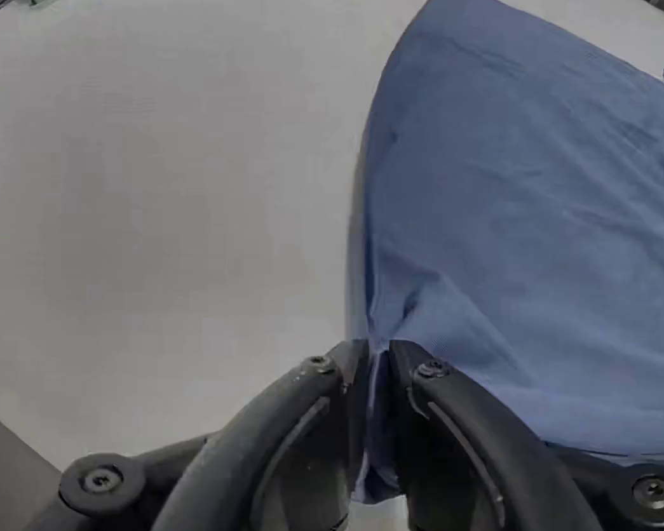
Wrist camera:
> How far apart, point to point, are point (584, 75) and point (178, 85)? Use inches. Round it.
14 in
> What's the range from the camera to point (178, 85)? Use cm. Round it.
Maybe 21 cm.
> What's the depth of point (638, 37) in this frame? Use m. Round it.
Depth: 0.40 m.
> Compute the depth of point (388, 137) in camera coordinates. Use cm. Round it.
About 20 cm.
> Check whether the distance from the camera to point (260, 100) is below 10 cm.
no
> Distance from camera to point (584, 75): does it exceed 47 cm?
no
